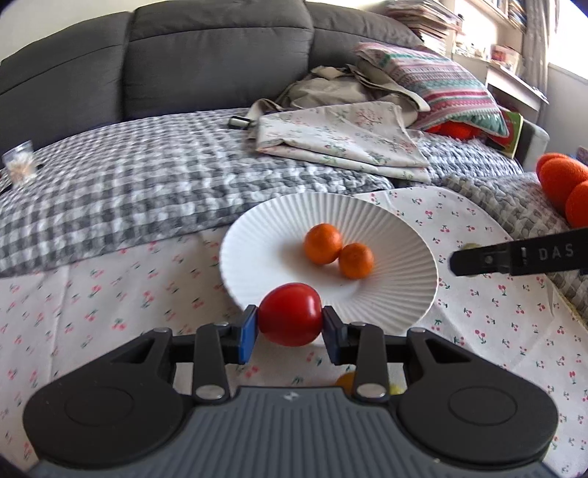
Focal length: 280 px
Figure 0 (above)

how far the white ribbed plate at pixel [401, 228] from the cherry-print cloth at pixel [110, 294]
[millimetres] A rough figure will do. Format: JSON {"estimate_mm": 339}
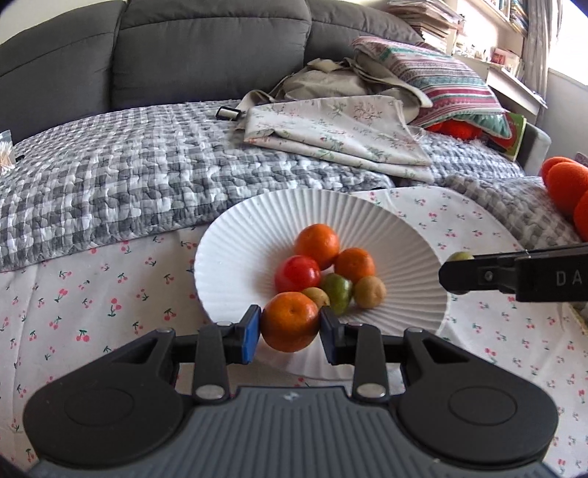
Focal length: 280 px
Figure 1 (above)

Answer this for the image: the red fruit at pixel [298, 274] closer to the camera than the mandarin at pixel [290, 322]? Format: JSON {"estimate": false}
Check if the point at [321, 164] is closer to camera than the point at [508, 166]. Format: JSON {"estimate": true}
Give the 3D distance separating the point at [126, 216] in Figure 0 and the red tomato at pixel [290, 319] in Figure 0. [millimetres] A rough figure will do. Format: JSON {"estimate_mm": 276}
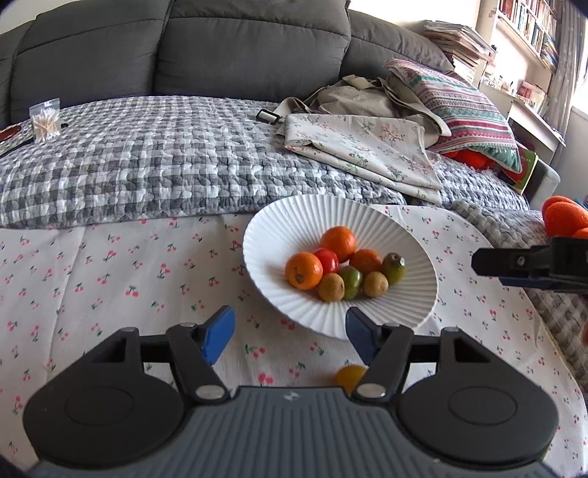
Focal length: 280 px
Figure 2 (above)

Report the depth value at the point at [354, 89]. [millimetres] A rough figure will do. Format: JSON {"estimate_mm": 653}
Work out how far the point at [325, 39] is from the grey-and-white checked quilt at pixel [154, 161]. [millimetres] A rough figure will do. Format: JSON {"estimate_mm": 706}
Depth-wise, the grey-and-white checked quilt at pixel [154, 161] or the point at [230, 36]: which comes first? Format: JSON {"estimate": "grey-and-white checked quilt at pixel [154, 161]"}
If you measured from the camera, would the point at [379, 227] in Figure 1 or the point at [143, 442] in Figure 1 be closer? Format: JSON {"estimate": "point at [143, 442] in Figure 1"}
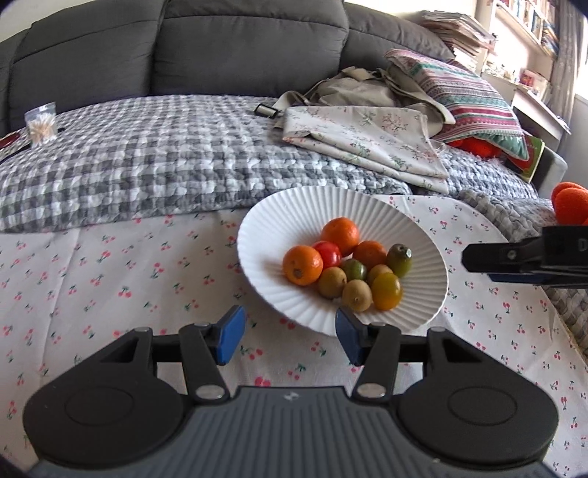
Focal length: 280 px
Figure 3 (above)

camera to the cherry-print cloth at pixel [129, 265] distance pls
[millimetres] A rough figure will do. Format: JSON {"estimate_mm": 255}
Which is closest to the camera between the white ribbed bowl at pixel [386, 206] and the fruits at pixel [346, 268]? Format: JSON {"estimate": "fruits"}
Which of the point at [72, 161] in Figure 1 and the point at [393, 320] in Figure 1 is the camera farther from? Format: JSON {"estimate": "point at [72, 161] in Figure 1"}
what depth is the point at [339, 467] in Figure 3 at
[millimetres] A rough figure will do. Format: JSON {"estimate_mm": 38}
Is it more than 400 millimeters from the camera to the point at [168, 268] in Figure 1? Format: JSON {"estimate": false}
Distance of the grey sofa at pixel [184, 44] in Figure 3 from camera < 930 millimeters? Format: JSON {"estimate": true}
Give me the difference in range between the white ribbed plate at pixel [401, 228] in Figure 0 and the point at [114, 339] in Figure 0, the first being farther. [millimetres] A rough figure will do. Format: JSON {"estimate_mm": 91}
